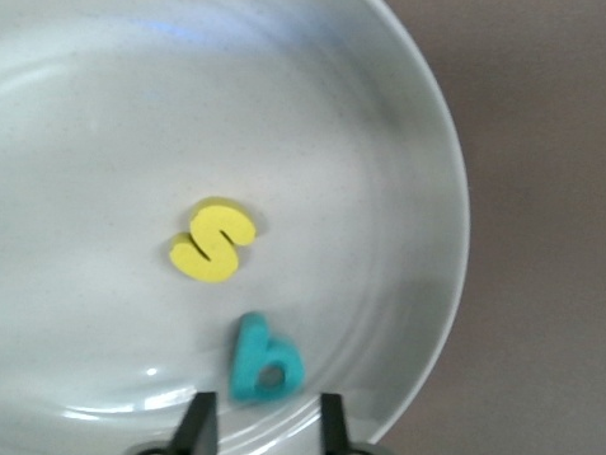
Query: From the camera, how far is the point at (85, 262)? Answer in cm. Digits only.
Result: 14.7
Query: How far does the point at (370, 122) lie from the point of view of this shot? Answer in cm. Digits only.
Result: 14.1
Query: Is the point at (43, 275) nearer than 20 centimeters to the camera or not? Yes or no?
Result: Yes
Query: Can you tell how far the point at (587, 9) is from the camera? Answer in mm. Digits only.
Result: 152
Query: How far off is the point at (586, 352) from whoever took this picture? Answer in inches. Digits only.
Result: 8.2
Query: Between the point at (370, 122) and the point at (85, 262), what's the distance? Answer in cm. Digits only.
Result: 9.4
